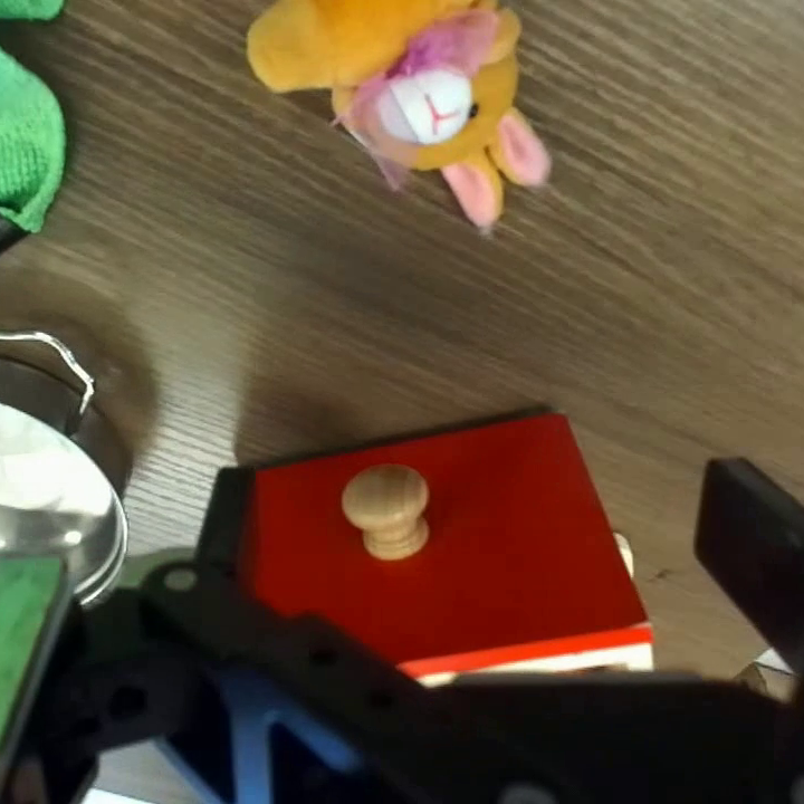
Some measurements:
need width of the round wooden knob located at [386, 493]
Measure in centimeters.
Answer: 2.1 centimeters.
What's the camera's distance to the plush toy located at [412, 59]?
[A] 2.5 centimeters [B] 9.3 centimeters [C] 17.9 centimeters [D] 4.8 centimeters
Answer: C
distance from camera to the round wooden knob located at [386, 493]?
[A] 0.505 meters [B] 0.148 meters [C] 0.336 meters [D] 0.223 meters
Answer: D
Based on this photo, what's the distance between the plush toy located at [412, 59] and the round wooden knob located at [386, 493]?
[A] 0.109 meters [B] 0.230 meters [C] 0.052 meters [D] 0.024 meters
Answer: A
